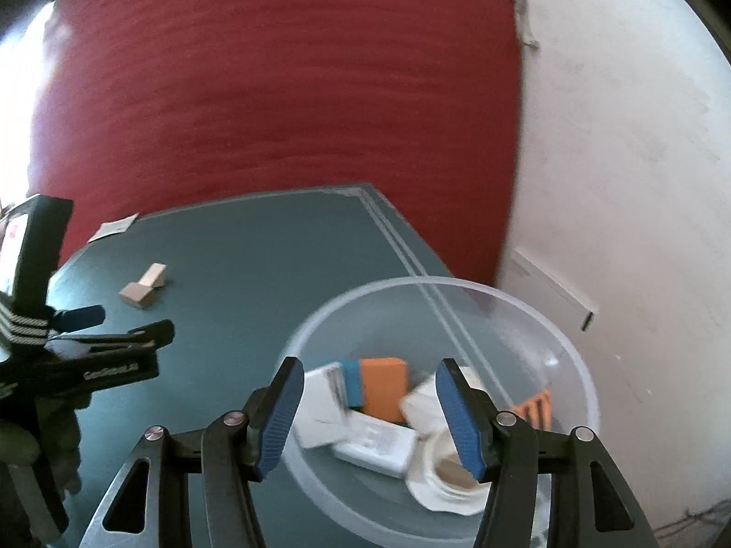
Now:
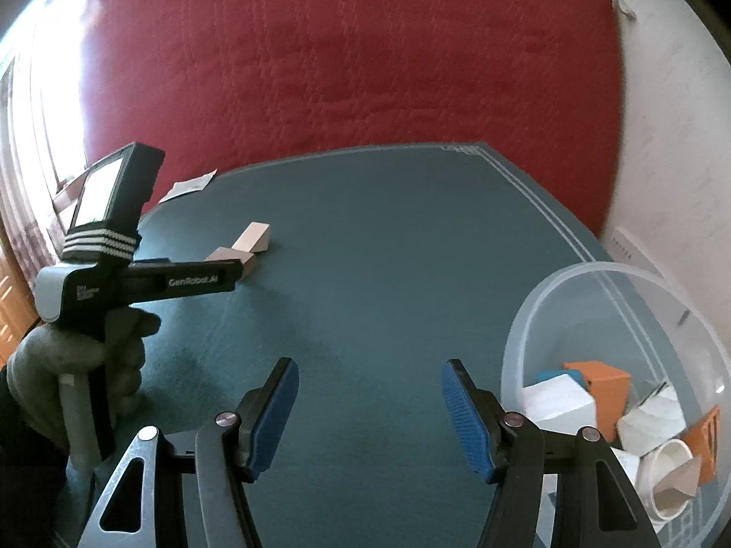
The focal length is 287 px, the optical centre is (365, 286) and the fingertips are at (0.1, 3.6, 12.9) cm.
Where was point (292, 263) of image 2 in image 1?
[182, 296]
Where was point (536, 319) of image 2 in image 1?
[324, 325]
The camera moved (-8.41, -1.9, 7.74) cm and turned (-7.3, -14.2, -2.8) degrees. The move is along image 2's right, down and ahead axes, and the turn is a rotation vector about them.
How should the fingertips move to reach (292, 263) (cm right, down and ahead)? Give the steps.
Same point in image 1: (182, 296)
Lens distortion: too large to triangulate
Estimated depth: about 28.3 cm
Right of the camera: about -7.3 cm
Down from the camera: about -2.4 cm
Offset = (right, down, depth) - fingertips = (-7.3, -2.4, 28.3) - (0.1, 3.6, 12.9) = (-7.4, -6.0, 15.4) cm
Between the fingers? no
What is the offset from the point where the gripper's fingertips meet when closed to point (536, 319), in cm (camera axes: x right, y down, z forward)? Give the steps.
Same point in image 1: (324, 325)
Lens distortion: too large to triangulate
Estimated depth: about 15.1 cm
Right of the camera: about 10.5 cm
Down from the camera: about 2.0 cm
Offset = (right, down, depth) - fingertips = (10.5, 2.0, 15.1) - (0.1, 3.6, 12.9) = (10.4, -1.6, 2.2) cm
Between the fingers? no
